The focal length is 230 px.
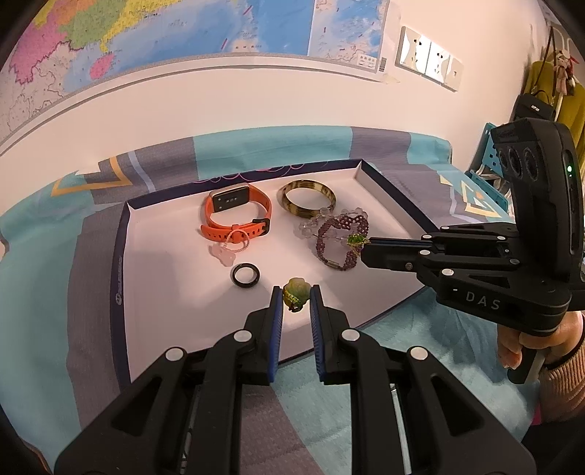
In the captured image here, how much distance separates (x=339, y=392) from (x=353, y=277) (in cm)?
9.8

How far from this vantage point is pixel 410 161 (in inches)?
17.48

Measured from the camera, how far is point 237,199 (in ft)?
0.743

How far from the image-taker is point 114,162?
0.214 metres

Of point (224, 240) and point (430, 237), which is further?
point (224, 240)

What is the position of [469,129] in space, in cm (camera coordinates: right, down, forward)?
(57.0, -34.7, 50.4)

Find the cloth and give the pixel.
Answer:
(55, 263)

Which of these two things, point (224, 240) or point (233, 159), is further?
point (233, 159)

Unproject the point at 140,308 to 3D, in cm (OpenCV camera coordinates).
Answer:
(-12.2, 5.8, 14.0)

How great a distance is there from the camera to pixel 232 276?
17.2 cm

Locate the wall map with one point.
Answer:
(146, 37)

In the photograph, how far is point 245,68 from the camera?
0.227m

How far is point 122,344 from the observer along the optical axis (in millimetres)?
101

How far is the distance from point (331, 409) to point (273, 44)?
1.253ft

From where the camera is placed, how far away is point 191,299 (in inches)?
6.15

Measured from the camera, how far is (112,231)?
0.185 m

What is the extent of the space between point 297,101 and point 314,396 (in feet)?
1.148

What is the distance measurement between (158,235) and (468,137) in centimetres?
85.9

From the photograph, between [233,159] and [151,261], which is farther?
[233,159]
